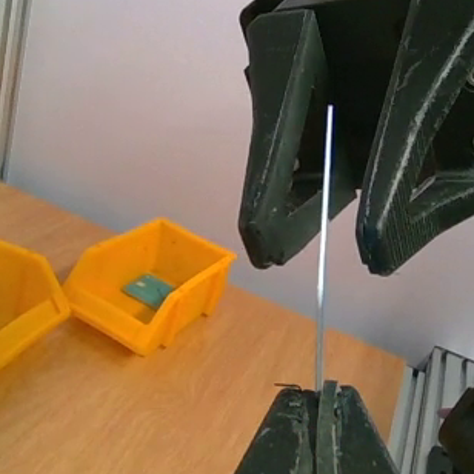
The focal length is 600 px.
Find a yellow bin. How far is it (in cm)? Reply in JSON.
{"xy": [160, 250], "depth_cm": 78.2}
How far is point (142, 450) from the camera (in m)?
0.536
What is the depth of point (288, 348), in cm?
74.1
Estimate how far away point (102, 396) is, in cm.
57.8
